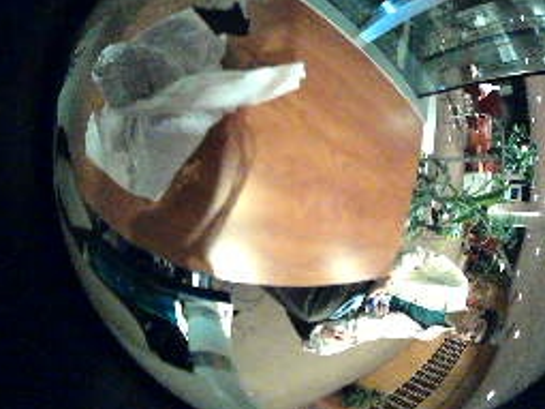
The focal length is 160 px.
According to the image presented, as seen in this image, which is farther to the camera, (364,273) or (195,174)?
(364,273)

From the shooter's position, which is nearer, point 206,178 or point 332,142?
point 206,178

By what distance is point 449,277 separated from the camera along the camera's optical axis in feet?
1.592

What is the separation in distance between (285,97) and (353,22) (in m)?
0.696

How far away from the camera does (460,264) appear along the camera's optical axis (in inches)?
110.53

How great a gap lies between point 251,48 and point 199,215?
306 mm

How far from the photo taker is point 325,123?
0.290 meters

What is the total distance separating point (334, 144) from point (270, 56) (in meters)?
0.225

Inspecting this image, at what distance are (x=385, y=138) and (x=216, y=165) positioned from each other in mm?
416

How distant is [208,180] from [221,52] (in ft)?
0.676

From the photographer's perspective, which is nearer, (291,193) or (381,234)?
(291,193)

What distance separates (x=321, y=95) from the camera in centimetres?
27.2

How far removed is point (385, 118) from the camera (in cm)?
32.1

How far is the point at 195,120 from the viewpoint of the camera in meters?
0.219

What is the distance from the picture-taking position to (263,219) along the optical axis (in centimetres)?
31.1

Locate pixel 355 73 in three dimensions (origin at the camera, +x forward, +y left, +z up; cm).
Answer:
(27.3, -18.5, 32.3)

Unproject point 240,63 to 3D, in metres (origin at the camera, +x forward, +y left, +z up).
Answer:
(0.228, 0.082, 0.235)

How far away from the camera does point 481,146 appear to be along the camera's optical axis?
4.957 ft

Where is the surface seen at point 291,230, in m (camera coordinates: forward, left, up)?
(0.329, -0.036, -0.051)

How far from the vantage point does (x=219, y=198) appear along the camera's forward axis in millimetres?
284

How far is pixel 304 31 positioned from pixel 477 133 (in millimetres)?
5355
